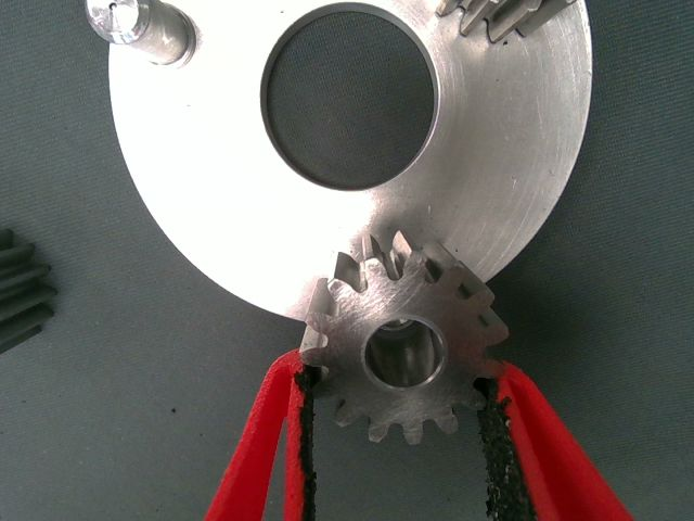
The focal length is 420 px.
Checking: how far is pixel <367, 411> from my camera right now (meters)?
Roughly 0.087 m from the viewpoint.

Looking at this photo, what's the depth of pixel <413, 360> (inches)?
About 3.5 in from the camera.

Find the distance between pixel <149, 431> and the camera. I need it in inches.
6.1 in.

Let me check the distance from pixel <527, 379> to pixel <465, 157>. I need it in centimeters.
I'd say 6.1 cm.

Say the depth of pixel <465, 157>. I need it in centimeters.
About 11.5 cm from the camera.

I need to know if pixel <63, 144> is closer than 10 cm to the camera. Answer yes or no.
No

